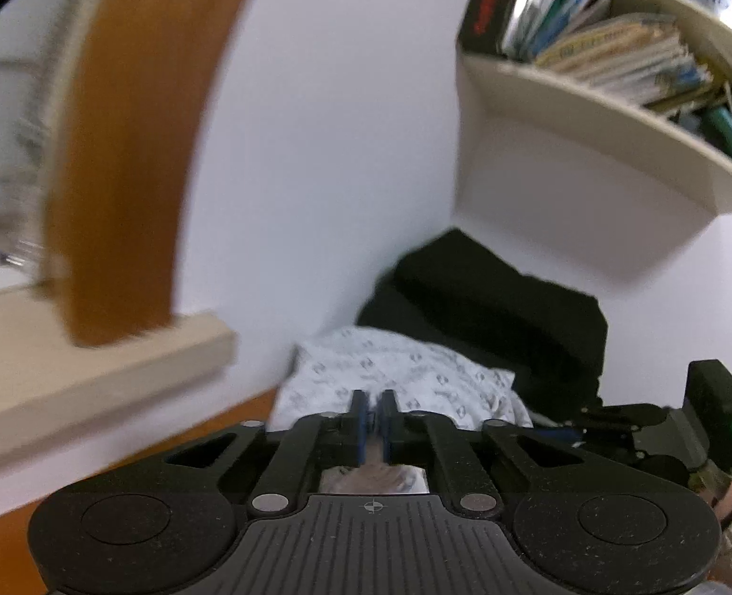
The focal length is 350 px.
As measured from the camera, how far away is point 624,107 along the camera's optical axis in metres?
0.346

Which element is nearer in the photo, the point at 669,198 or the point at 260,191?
the point at 260,191

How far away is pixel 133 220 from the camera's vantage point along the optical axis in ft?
0.521

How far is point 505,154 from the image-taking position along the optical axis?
2.126 feet

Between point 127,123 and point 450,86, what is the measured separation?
1.472 ft

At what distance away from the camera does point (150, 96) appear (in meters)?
0.134

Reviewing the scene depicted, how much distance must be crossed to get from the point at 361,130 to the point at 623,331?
0.705 m

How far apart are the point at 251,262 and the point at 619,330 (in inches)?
30.05

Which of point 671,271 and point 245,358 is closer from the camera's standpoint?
point 245,358

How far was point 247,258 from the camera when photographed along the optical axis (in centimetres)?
27.3

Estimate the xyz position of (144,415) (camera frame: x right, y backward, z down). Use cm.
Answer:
(-16.5, -21.9, 8.5)

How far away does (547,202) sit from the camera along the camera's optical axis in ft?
2.125

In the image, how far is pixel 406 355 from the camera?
35.7cm

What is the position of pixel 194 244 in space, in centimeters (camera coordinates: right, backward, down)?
(-11.6, -22.2, -3.6)

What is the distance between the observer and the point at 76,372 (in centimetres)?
13.6

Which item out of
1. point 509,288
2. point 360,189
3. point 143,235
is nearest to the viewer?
point 143,235

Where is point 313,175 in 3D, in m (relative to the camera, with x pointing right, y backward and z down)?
(-0.046, -0.302, -0.107)

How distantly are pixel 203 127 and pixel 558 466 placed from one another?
21.8 centimetres

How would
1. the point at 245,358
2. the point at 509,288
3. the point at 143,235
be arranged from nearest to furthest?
the point at 143,235, the point at 245,358, the point at 509,288

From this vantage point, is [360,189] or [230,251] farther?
[360,189]

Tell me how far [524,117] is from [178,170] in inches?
25.67

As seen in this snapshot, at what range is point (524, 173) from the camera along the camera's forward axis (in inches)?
25.45

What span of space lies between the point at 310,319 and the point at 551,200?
55.5 cm
